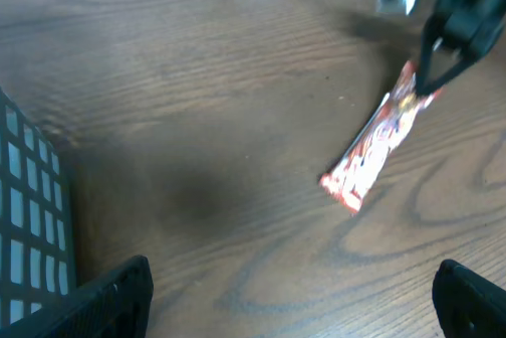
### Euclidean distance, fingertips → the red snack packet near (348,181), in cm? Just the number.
28

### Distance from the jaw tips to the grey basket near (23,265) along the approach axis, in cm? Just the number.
8

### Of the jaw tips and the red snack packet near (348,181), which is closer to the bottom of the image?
the jaw tips

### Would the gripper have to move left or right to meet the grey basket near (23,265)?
left

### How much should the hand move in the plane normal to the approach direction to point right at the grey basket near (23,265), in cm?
left by 17, down by 8

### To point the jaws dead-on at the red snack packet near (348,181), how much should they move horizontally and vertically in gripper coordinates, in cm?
right by 6, down by 11

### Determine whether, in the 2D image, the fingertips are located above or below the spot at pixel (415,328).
above

